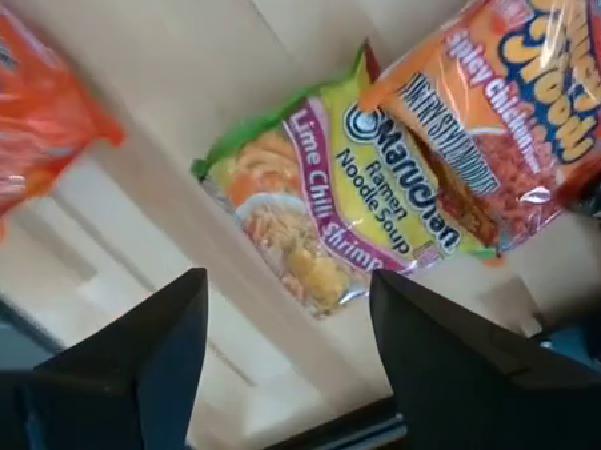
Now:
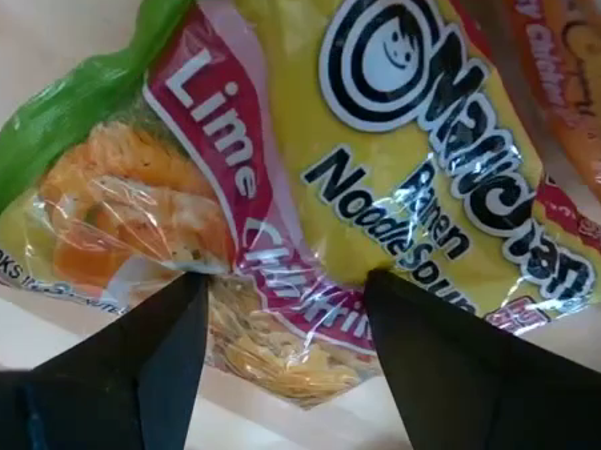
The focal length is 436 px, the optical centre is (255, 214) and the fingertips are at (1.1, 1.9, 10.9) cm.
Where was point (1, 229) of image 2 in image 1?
[214, 168]
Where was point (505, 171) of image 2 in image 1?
[422, 181]
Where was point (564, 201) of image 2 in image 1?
[453, 206]
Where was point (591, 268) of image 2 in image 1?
[460, 234]
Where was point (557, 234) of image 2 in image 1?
[446, 216]
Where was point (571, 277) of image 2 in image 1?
[450, 235]
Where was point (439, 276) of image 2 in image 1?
[393, 228]
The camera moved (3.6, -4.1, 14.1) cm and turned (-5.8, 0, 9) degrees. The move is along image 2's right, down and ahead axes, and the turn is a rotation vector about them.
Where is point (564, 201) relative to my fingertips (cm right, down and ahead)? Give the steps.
Same point in image 1: (453, 206)
Lens distortion: small
With the camera's turn undone = (453, 206) rotated by (5.8, 0, -9) degrees = (448, 130)
Parallax in x = 448 − 564 = -116 px
Pixels from centre = 448 − 255 = 193 px
Depth = (focal length × move right − pixels from centre × move ahead) / parallax = (436 × 3.6 − 193 × 14.1) / (-116) = (1569.6 − 2721.3) / (-116) = -1151.7 / (-116) = 9.9 cm
Right of the camera = (x − centre x) × depth / focal length = (564 − 255) × 9.9 / 436 = 7.0 cm
Down from the camera = (y − centre y) × depth / focal length = (201 − 214) × 9.9 / 436 = -0.3 cm
Offset = (right, down, depth) − fingertips = (7.0, -0.3, 9.9) − (1.1, 1.9, 10.9) = (5.9, -2.2, -1.0) cm
Between the fingers? no
